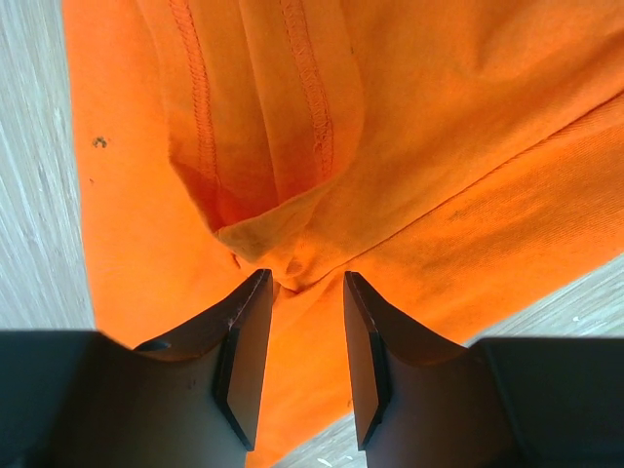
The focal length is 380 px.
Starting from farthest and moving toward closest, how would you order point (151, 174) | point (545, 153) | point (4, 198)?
point (4, 198) > point (151, 174) > point (545, 153)

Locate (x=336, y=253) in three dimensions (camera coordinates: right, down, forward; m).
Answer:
(0.010, 0.009, 0.171)

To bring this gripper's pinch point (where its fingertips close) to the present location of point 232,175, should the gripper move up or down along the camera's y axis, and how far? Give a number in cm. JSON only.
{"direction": "up", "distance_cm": 4.2}

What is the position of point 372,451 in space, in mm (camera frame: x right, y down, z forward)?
(14, 50, 87)

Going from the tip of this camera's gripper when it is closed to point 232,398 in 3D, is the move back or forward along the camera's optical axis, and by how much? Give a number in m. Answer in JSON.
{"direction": "back", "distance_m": 0.073}

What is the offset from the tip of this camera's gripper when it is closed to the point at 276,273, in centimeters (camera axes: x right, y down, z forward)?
(-1.4, 0.0, 2.3)

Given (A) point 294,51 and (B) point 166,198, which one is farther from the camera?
(B) point 166,198

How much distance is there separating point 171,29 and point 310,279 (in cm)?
11.4

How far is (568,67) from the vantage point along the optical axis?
0.096m

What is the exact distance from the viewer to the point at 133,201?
0.200 meters

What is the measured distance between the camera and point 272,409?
1.092 feet

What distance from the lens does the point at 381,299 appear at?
109mm

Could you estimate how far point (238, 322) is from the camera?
0.296ft

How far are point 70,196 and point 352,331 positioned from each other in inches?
8.21

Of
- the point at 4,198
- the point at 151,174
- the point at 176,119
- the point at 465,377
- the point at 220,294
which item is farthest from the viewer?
the point at 4,198

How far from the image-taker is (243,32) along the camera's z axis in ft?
0.397

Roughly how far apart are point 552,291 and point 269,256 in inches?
4.34

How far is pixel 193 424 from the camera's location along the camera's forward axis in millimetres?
61

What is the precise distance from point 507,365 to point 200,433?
0.053 m

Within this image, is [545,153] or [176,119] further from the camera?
[176,119]

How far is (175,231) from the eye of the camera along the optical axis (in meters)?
0.205

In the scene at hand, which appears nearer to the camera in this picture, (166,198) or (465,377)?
(465,377)

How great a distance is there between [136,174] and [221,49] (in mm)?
86

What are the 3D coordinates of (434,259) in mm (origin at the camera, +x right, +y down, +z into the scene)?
(49, 11, 154)

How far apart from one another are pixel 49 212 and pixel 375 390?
269 mm

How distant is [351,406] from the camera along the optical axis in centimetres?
27.6

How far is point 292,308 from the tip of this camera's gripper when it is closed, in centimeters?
4.7
